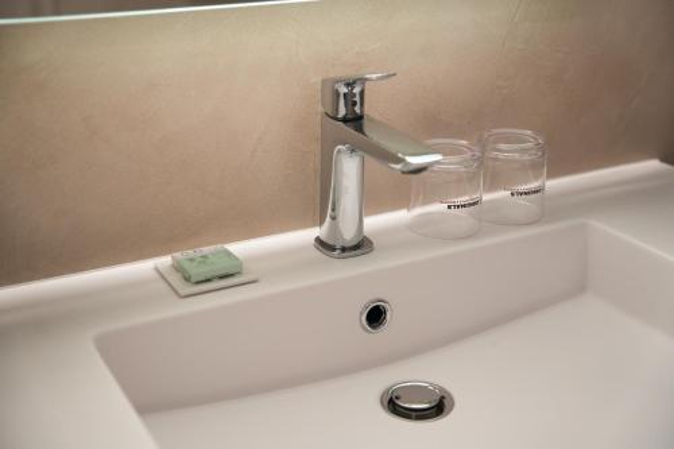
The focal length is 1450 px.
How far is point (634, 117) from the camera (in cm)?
158.5
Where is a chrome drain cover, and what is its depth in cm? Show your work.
Location: (417, 401)
Edge pixels: (382, 398), (453, 403)
Apparent size = √((453 - 382)² + (403 - 398)²) = 71 px
Actual size ≈ 6.4 cm
Distance from the camera = focal length · actual size / apparent size = 1450 · 6.4 / 71 = 130.7 cm
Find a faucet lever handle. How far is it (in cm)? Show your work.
Location: (348, 95)
Edge pixels: (324, 109), (392, 72)
Apparent size = √((392 - 324)² + (109 - 72)²) = 77 px
Actual size ≈ 7.1 cm
Distance from the camera = focal length · actual size / apparent size = 1450 · 7.1 / 77 = 133.7 cm
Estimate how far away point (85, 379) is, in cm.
116.1
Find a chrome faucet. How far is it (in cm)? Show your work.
Location: (349, 162)
Edge pixels: (341, 258), (367, 74)
Apparent size = √((367 - 341)² + (258 - 74)²) = 186 px
Actual size ≈ 16.8 cm
Distance from the camera = focal length · actual size / apparent size = 1450 · 16.8 / 186 = 131.0 cm
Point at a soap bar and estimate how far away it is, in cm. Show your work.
Location: (206, 263)
Edge pixels: (173, 264), (240, 263)
Apparent size = √((240 - 173)² + (264 - 263)²) = 67 px
Actual size ≈ 6.1 cm
Distance from the camera = focal length · actual size / apparent size = 1450 · 6.1 / 67 = 132.0 cm
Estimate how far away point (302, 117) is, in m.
1.370
